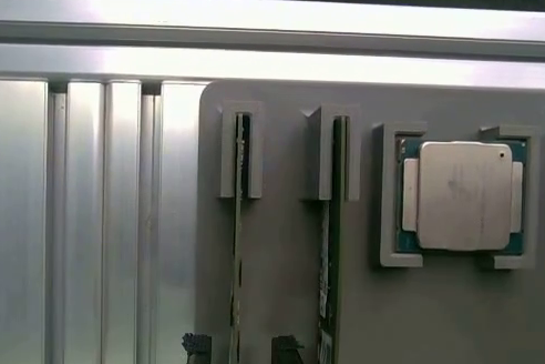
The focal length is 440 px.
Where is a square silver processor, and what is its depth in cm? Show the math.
Location: (464, 180)
Endpoints: (464, 142), (464, 250)
Apparent span = 250 − 142 = 108 px
True span ≈ 4.3 cm
Distance = focal length × true span / apparent span = 440 × 4.3 / 108 = 17.5 cm
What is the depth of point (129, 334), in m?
0.189
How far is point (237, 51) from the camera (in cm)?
19.1
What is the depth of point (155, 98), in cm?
19.2
